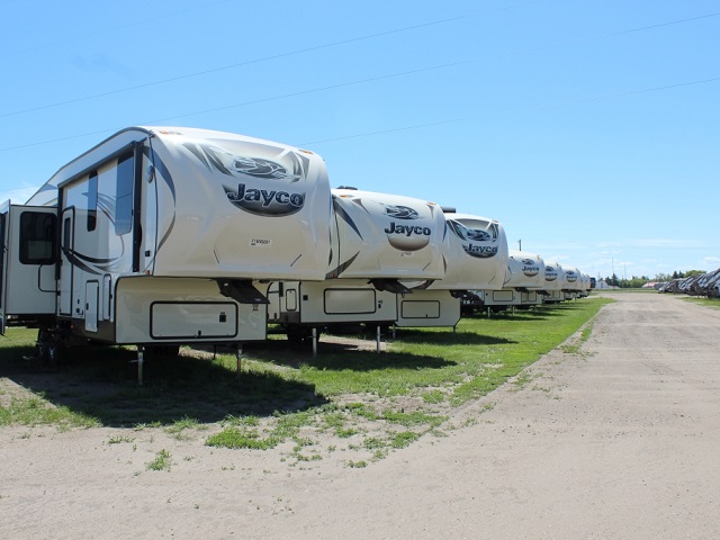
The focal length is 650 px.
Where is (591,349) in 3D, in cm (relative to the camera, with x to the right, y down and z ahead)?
(560, 192, 1568)

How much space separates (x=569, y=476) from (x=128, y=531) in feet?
10.9

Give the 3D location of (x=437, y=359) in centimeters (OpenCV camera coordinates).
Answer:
(155, 179, 1297)

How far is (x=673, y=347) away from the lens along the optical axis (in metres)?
16.1

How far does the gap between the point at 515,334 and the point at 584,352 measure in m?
5.06

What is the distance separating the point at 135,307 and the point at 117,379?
2.15 metres

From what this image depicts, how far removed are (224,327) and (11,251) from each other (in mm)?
4040

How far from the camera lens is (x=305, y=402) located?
27.3 feet

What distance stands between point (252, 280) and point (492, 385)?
3940 mm

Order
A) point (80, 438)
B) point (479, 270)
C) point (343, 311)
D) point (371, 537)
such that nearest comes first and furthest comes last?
point (371, 537) < point (80, 438) < point (343, 311) < point (479, 270)

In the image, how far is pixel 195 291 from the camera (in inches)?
344

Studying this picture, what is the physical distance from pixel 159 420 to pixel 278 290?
21.1 ft

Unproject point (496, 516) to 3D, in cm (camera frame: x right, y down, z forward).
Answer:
(91, 164, 429)

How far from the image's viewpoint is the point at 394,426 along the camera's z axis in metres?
6.98

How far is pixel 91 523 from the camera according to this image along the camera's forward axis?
13.5 ft

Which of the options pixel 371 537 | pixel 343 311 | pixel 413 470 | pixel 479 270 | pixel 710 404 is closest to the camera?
pixel 371 537

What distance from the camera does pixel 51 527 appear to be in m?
4.06

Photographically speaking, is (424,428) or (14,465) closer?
(14,465)

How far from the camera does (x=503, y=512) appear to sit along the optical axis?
4374 mm

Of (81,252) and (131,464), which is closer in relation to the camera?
(131,464)

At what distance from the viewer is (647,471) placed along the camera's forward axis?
208 inches

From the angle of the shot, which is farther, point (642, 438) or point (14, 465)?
point (642, 438)

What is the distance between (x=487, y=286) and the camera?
678 inches
